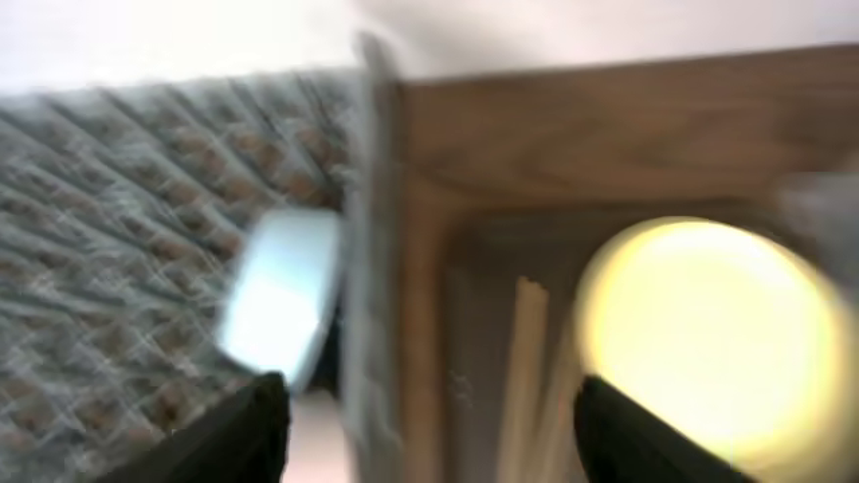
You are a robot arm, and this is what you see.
- For alignment with the light-blue bowl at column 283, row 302, what lateral step should the arm take in mm? A rough figure will do.
- Measured left/right from the fingertips, the light-blue bowl sits 81 millimetres left.
- If the end effector travels 70 millimetres straight along where it's pointed, does it stop short of the light-blue bowl? Reply YES or NO.
- YES
